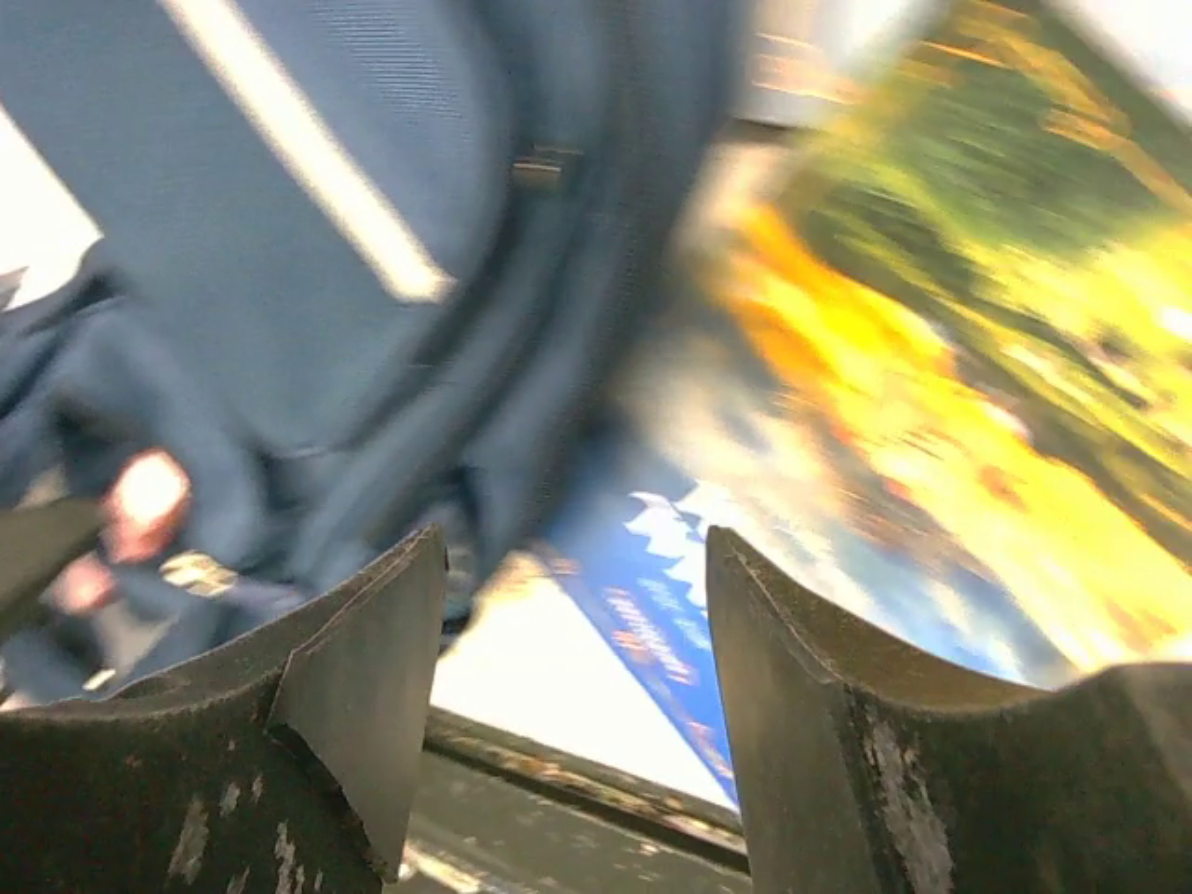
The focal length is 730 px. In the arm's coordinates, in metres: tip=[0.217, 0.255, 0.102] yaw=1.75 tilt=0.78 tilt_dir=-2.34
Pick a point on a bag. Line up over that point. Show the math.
Bag: pixel (362, 293)
Where the gripper would land: (710, 459)
Offset right in the image ≈ -0.084 m
Offset up in the image ≈ 0.049 m
Image right, in the arm's axes = (cos(yaw), sin(yaw)) = (cos(1.75), sin(1.75)) = (-0.178, 0.984)
Image up, in the arm's axes = (-sin(yaw), cos(yaw)) = (-0.984, -0.178)
Move = offset right × image right + offset up × image up = -0.084 × (-0.178, 0.984) + 0.049 × (-0.984, -0.178) = (-0.033, -0.091) m
New position = tip + move = (0.217, 0.255) + (-0.033, -0.091) = (0.184, 0.164) m
Length of the move = √((-0.033)² + (-0.091)²) = 0.097 m
Already lined up (within 0.02 m)? 0.097 ≥ 0.02, so no
